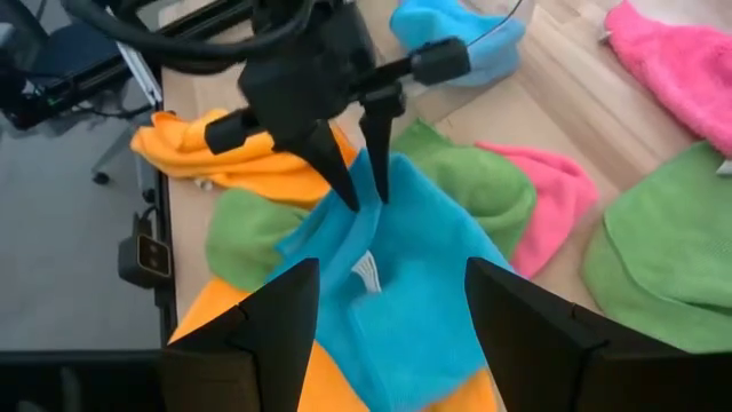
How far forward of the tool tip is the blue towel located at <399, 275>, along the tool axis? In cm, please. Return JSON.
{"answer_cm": 16.2}

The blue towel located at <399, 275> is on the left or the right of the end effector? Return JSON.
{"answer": "right"}

